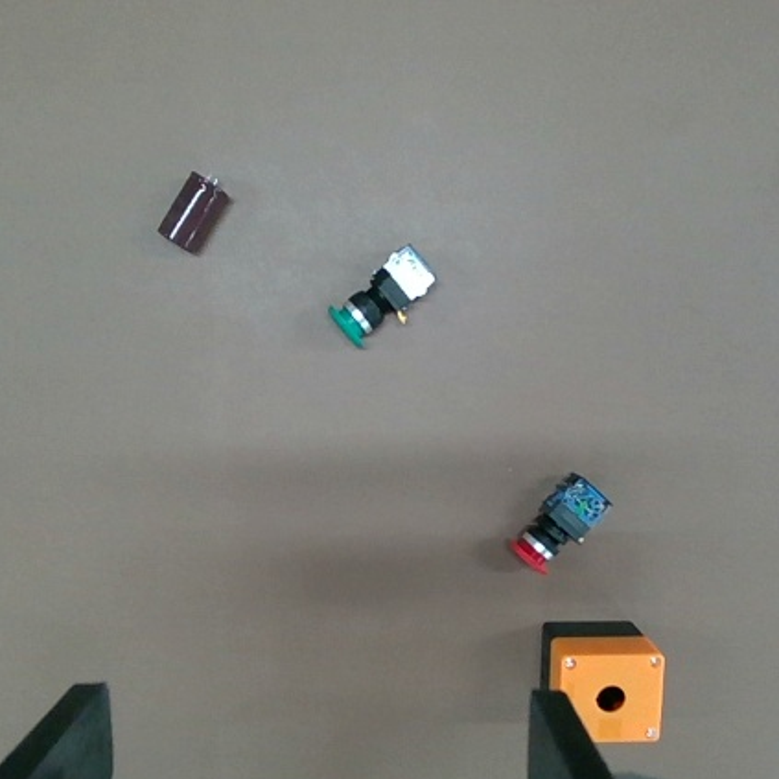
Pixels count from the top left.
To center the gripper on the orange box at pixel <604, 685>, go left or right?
right
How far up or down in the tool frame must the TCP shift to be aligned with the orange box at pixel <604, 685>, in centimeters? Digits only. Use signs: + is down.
+16.1
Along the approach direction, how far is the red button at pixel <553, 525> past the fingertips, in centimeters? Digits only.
38.4
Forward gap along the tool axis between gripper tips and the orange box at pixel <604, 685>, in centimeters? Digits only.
34.7
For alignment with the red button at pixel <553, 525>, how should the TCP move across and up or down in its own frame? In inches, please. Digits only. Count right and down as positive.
(+6.1, +1.9)
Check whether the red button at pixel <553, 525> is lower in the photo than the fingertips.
no
